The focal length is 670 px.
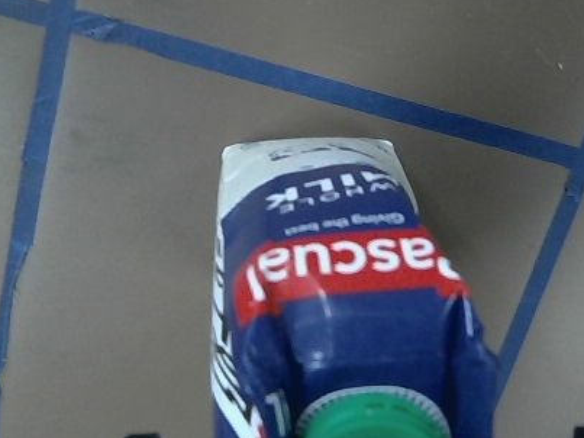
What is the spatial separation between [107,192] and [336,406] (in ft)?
0.658

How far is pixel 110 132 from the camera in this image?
0.292 meters

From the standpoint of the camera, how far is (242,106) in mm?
290

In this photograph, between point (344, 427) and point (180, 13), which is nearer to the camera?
point (344, 427)

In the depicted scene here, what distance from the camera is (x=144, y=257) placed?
31.1cm

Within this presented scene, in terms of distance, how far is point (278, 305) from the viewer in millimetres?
135

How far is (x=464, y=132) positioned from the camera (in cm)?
29.6

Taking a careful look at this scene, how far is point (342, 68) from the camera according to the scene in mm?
286

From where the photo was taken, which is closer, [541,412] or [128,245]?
[128,245]

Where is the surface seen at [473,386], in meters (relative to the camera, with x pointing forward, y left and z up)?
(0.129, -0.035, -0.032)

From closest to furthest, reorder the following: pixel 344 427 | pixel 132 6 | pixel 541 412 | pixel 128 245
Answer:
pixel 344 427 → pixel 132 6 → pixel 128 245 → pixel 541 412

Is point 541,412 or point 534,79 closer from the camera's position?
point 534,79

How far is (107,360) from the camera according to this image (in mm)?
327

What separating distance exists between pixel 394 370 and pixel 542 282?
21.5 cm

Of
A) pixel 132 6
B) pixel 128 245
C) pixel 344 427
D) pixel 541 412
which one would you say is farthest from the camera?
pixel 541 412

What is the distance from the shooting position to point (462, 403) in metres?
0.129

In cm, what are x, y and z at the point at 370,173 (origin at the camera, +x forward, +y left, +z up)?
(17.2, -2.0, 1.2)

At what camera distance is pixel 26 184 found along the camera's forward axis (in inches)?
11.74

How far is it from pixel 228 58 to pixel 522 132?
133mm

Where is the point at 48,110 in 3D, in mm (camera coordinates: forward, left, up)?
(288, 103, 46)

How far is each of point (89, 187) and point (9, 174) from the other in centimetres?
3.4

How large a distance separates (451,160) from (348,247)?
0.569 feet
